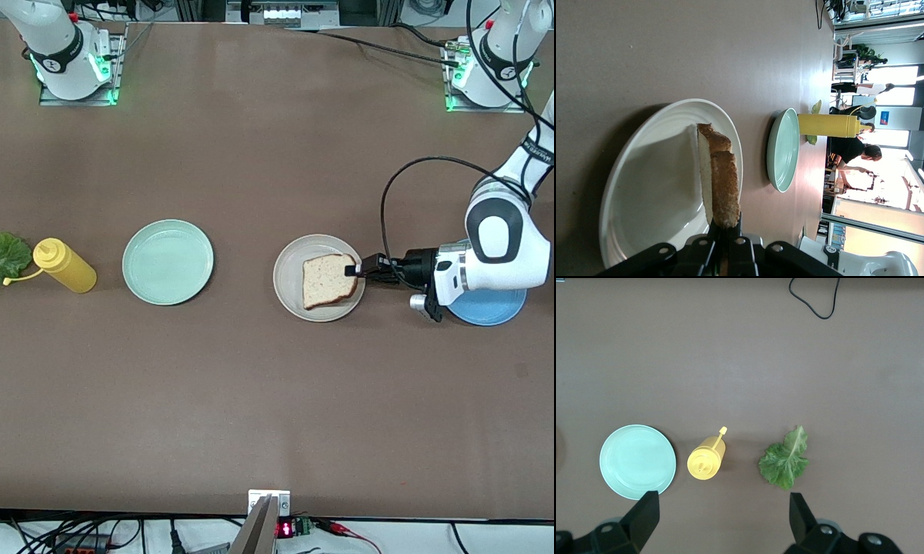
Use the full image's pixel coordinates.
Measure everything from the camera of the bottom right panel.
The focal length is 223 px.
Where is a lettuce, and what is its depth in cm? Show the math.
Position in the image: (785, 463)
Edges: (768, 482), (805, 433)
Apparent span = √((805 - 768)² + (482 - 433)²) = 61 px
True span ≈ 16.1 cm
Distance from the camera = focal length × true span / apparent span = 223 × 16.1 / 61 = 58.9 cm
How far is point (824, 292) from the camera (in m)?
0.563
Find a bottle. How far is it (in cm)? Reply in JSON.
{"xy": [707, 459], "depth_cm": 41.8}
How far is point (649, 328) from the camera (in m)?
0.572
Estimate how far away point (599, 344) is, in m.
0.575
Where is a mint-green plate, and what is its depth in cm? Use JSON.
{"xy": [637, 461], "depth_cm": 58.8}
